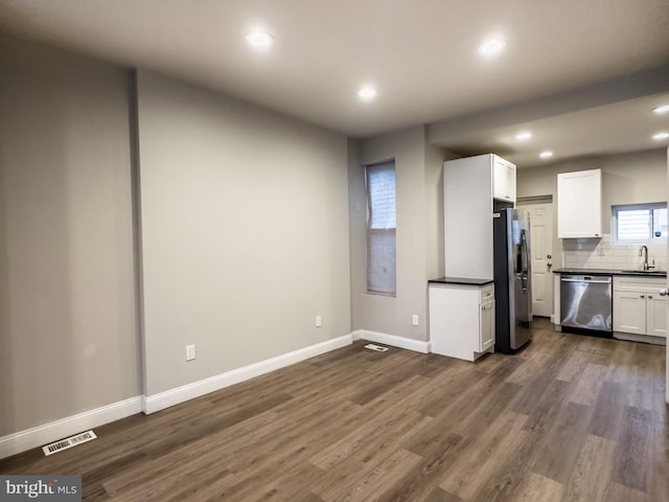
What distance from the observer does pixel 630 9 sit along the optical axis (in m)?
2.12

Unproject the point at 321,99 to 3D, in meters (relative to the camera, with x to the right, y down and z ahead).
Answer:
(-0.13, -1.48, 3.46)

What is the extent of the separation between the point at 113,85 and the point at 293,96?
1.47 metres

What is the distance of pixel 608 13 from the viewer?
215 centimetres

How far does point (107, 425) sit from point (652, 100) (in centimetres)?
517

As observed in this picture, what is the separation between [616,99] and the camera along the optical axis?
3.08 m

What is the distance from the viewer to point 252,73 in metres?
2.88

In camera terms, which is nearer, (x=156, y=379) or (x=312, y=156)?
(x=156, y=379)

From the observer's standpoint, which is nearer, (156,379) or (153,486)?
(153,486)

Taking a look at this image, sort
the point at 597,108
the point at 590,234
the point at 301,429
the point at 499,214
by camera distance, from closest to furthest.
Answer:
the point at 301,429 → the point at 597,108 → the point at 499,214 → the point at 590,234

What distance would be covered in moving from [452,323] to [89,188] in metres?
3.72

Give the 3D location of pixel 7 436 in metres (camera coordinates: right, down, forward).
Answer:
(-2.09, 1.19, 2.25)

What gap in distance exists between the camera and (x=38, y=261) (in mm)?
2391

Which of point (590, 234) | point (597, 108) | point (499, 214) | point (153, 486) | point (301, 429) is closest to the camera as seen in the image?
point (153, 486)

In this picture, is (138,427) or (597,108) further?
(597,108)

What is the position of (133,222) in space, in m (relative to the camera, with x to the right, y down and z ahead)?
(-1.60, -0.23, 2.81)

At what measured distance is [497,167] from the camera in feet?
13.8

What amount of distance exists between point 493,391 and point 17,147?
407cm

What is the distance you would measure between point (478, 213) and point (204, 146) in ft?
10.3

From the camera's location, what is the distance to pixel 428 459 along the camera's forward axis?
7.06 feet

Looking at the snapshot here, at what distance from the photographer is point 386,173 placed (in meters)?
4.70

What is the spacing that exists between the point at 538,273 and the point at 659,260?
1.53m

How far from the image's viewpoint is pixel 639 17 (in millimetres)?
2188
